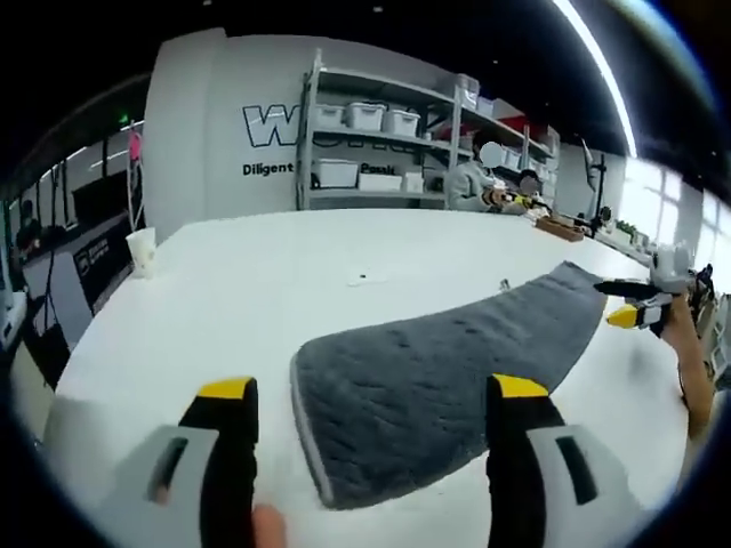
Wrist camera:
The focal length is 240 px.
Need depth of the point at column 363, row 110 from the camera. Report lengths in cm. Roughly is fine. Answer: 171 cm.
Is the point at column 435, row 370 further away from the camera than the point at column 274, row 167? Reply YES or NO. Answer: NO.
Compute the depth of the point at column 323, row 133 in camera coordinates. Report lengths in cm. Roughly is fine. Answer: 183 cm.
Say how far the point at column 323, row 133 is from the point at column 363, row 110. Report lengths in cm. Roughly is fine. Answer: 40 cm.
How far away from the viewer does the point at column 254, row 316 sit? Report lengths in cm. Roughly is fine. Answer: 27 cm.
